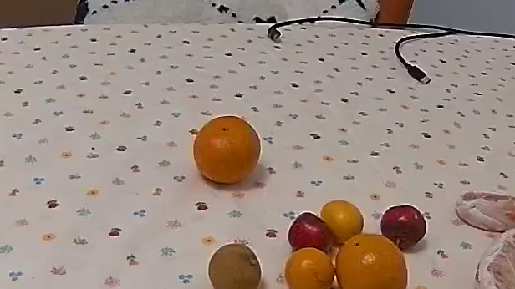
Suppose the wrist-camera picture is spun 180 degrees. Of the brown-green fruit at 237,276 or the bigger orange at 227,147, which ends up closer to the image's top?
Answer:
the brown-green fruit
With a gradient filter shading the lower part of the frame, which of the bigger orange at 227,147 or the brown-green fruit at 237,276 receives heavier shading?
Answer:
the brown-green fruit
